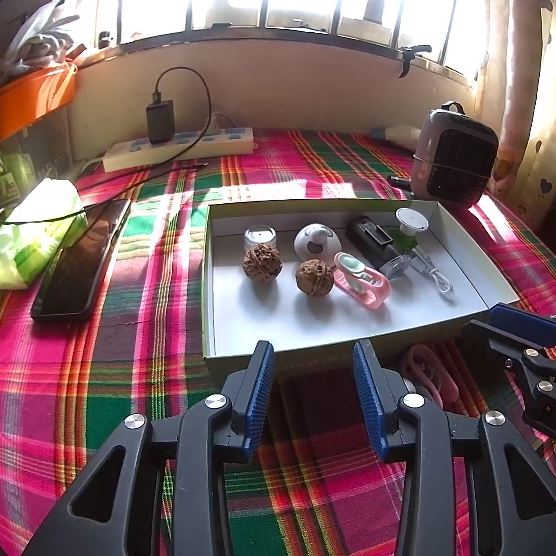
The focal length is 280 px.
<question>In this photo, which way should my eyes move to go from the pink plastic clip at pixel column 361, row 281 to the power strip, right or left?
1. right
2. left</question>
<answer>2. left</answer>
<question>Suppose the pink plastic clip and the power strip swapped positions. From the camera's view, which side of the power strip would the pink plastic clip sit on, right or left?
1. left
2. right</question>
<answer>1. left</answer>
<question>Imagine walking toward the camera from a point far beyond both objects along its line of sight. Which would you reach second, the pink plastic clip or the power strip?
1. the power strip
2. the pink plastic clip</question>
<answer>2. the pink plastic clip</answer>
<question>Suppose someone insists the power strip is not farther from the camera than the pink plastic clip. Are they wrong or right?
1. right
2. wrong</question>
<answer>2. wrong</answer>
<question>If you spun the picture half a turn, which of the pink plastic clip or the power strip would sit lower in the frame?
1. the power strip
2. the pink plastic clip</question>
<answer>1. the power strip</answer>
